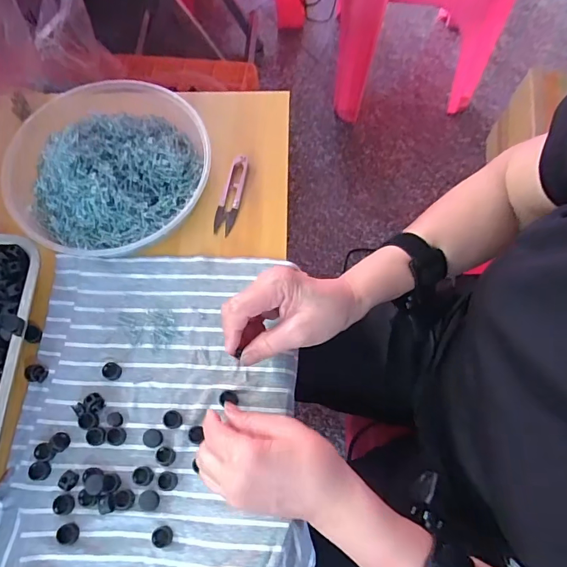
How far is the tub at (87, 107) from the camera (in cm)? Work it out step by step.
Edge pixels: (0, 171), (210, 170)
True size ≈ 23.0 cm
Apparent size = √((210 − 0)² + (171 − 170)²) = 210 px
Focal length ≈ 420 px
Depth = focal length × true size / apparent size = 420 × 23.0 / 210 = 46.0 cm
